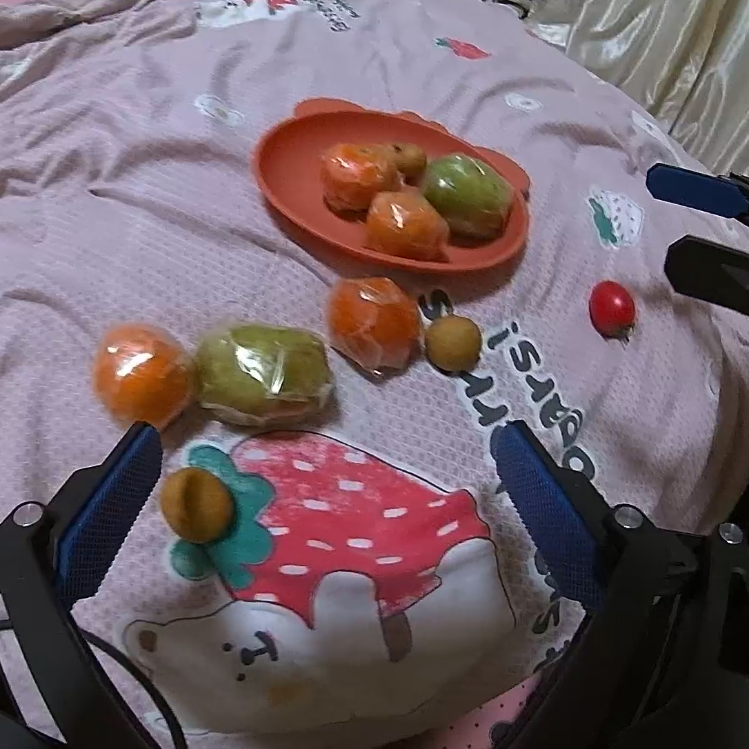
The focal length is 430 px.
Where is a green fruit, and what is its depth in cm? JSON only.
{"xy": [263, 374], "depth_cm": 14.3}
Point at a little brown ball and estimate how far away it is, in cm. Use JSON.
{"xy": [453, 343], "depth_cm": 17.6}
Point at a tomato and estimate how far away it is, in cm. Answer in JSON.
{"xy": [612, 307], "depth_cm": 19.8}
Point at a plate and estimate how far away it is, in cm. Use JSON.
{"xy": [300, 197], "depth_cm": 22.4}
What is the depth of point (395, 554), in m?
0.134
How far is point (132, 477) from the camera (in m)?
0.087
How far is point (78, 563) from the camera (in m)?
0.058
